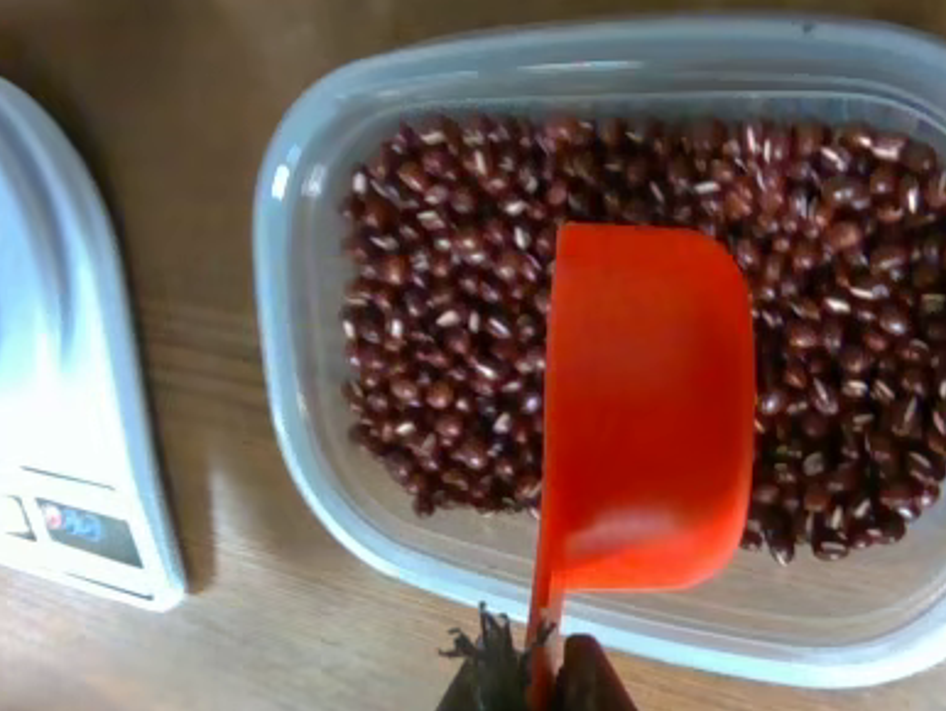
### does the tool need to go right to center on the white scale at <35, 454>
no

### How should I move, left or right, to get my gripper in line with the bowl at <846, 623>?
Right!

### How far in front of the end effector tip, along its axis, is the white scale at <35, 454>?
The white scale at <35, 454> is 8.6 inches ahead.

### how far in front of the tool tip is the bowl at <846, 623>, along the approach
Estimated 1.8 inches.

